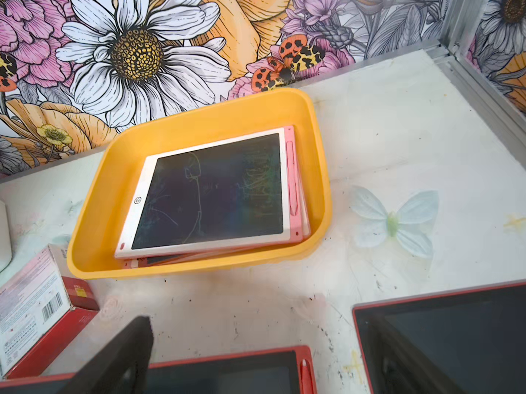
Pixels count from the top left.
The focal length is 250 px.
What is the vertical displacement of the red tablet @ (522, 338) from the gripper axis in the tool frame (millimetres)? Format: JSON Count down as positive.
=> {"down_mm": 137}
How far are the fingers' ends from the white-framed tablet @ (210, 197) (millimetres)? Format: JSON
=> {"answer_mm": 297}
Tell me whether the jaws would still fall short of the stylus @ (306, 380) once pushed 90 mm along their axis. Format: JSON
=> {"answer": false}
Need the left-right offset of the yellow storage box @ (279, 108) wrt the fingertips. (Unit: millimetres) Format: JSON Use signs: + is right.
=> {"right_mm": 29}
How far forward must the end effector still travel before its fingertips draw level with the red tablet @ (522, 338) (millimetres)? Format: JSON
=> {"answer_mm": 88}
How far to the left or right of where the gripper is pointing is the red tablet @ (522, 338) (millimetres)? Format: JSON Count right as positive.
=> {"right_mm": 245}
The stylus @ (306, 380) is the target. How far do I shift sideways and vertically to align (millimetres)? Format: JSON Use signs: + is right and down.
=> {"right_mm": 37, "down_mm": 131}
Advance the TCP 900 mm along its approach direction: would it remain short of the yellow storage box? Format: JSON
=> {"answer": false}
